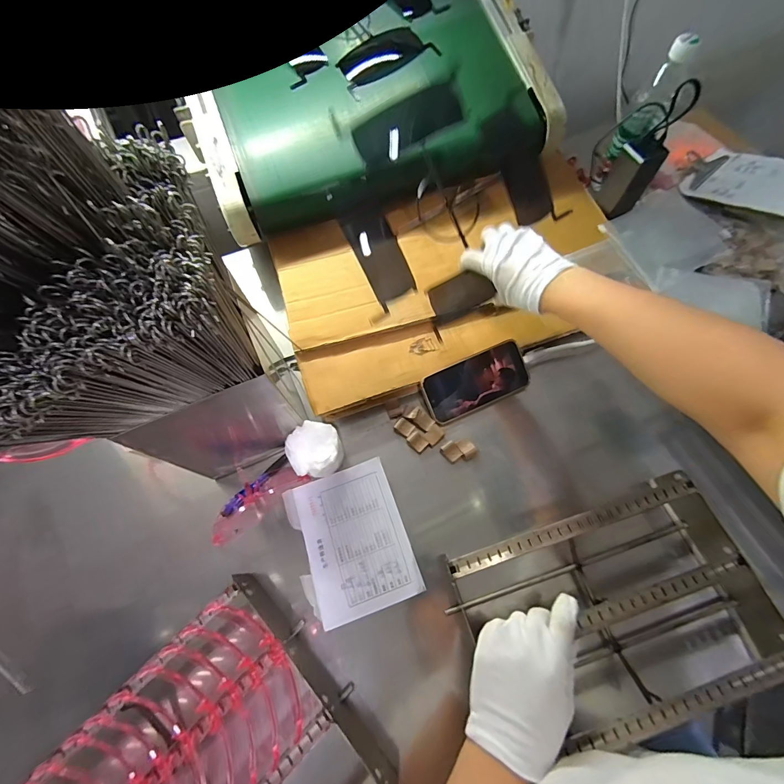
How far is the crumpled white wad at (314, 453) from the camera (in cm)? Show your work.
Edge pixels: (284, 450), (344, 450)
Real size parallel to the image plane ~ 8.0 cm
Size in pixels = 344 - 284 = 60 px
Focal length ~ 370 px
Depth = focal length * real size / size in pixels = 370 * 8.0 / 60 = 49.3 cm
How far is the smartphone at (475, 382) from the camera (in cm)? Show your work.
Edge pixels: (426, 405), (524, 361)
Real size parallel to the image plane ~ 15.6 cm
Size in pixels = sqrt((524 - 426)**2 + (405 - 361)**2) = 107 px
Depth = focal length * real size / size in pixels = 370 * 15.6 / 107 = 53.9 cm
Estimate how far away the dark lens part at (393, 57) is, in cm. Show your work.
Edge pixels: (344, 78), (432, 43)
Real size parallel to the image plane ~ 16.4 cm
Size in pixels = sqrt((432 - 344)**2 + (78 - 43)**2) = 95 px
Depth = focal length * real size / size in pixels = 370 * 16.4 / 95 = 63.9 cm
